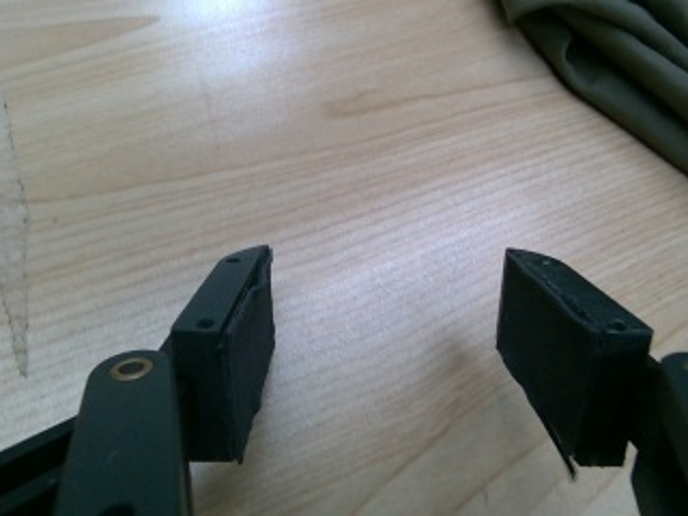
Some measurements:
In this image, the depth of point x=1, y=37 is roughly 0.138 metres.
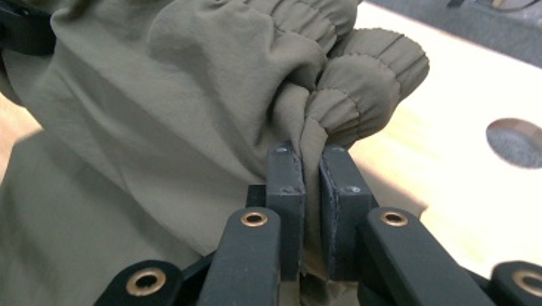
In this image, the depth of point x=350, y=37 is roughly 0.135 metres.
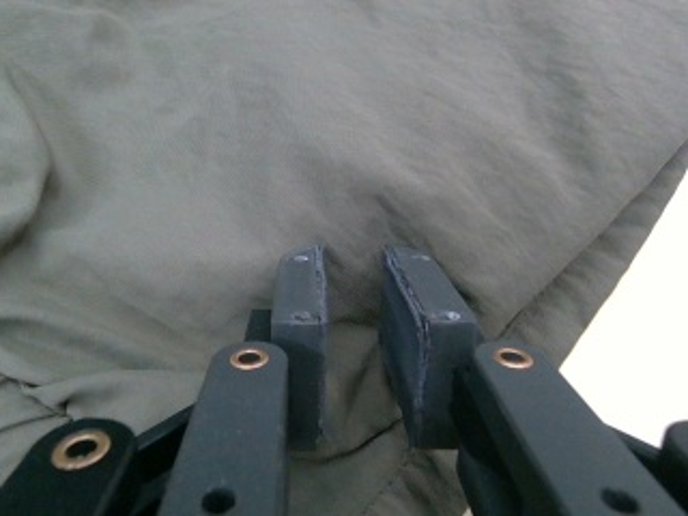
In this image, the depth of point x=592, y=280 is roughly 0.126 metres.
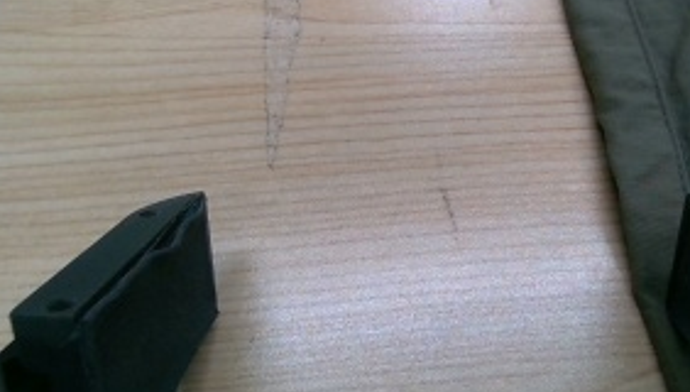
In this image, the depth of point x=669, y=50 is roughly 0.122 metres.
